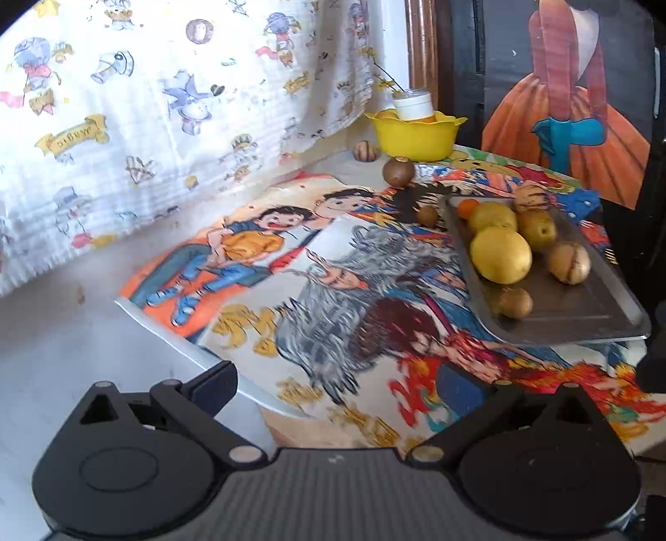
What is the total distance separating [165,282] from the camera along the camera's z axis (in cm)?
29.6

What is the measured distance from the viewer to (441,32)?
2.337 feet

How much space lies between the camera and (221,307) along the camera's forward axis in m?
0.249

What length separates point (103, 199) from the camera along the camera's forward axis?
23.1 cm

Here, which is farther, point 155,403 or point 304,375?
point 304,375

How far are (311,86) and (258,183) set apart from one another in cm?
17.8

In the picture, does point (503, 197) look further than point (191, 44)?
Yes

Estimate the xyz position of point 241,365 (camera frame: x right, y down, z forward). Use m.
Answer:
(-0.061, 0.062, 0.192)

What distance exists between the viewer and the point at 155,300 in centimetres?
27.3

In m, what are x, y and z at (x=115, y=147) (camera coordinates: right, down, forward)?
(-0.202, -0.118, 0.222)

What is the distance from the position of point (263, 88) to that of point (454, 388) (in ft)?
1.239

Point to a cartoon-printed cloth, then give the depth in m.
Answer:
[137, 136], 0.235 m

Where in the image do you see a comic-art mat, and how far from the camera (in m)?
(334,270), 0.308 m

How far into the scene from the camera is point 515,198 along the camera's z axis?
39.3 centimetres

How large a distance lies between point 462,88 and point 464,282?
32.69 inches

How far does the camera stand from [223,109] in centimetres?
29.8

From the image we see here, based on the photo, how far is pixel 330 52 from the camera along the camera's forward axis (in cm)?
47.7

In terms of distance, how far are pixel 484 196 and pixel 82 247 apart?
532 mm

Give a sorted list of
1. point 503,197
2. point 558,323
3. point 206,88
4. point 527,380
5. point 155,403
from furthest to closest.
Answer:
1. point 503,197
2. point 206,88
3. point 558,323
4. point 527,380
5. point 155,403
